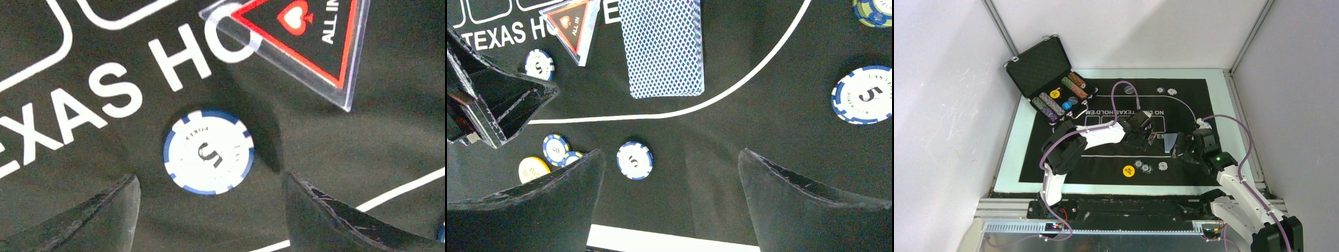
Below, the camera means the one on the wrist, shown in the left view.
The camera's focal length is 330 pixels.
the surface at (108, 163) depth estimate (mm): 146
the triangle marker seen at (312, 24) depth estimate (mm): 126
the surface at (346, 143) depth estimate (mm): 155
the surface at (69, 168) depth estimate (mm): 145
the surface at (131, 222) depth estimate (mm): 131
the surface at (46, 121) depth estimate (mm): 137
